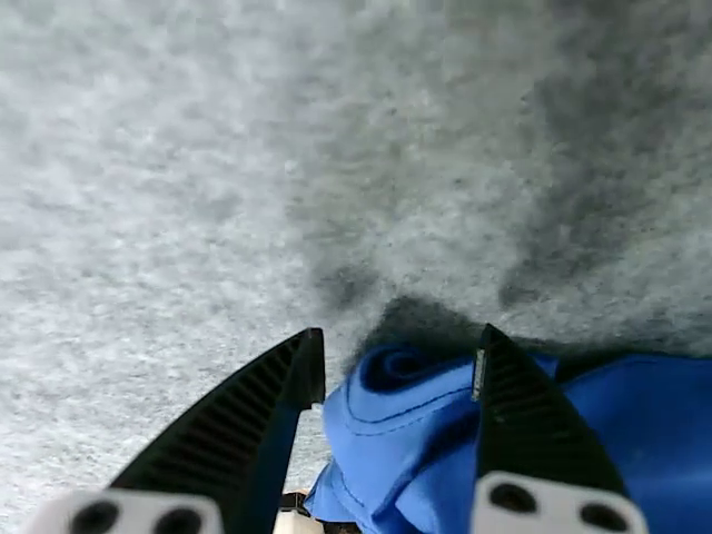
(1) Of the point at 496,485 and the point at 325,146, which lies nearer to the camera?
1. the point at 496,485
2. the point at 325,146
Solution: 1
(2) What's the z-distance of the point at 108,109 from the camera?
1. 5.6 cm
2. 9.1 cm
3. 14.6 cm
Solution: 2
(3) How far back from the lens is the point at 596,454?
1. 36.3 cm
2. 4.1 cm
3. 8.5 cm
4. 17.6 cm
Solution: 3
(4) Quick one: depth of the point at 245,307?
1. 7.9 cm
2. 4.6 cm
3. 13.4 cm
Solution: 3
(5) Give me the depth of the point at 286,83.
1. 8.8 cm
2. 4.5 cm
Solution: 1
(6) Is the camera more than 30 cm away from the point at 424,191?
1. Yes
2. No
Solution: 2
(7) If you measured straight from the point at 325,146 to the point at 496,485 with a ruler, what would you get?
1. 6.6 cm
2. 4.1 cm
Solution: 1
